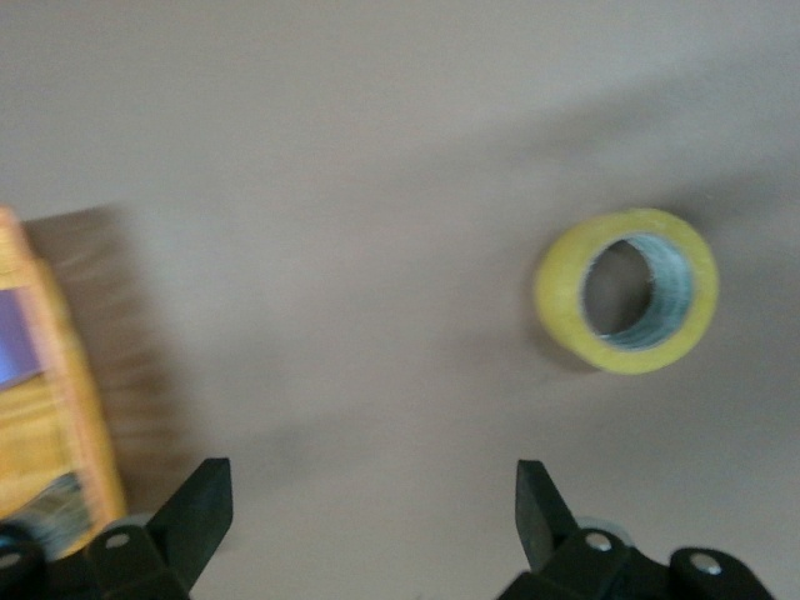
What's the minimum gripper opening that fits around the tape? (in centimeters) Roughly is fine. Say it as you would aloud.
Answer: twelve centimetres
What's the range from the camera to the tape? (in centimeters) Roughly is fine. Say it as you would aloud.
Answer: thirty-four centimetres
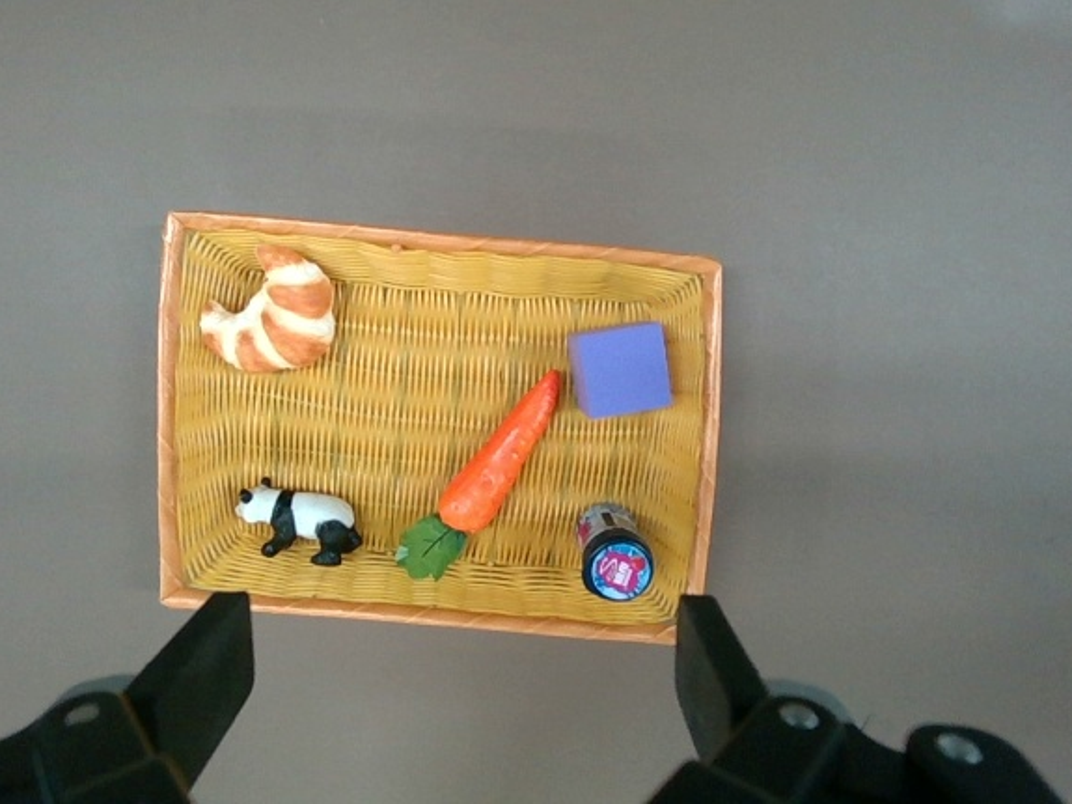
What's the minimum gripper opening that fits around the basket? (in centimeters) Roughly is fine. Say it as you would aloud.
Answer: twenty-eight centimetres
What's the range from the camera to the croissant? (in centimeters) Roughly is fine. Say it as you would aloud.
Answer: fifty-two centimetres
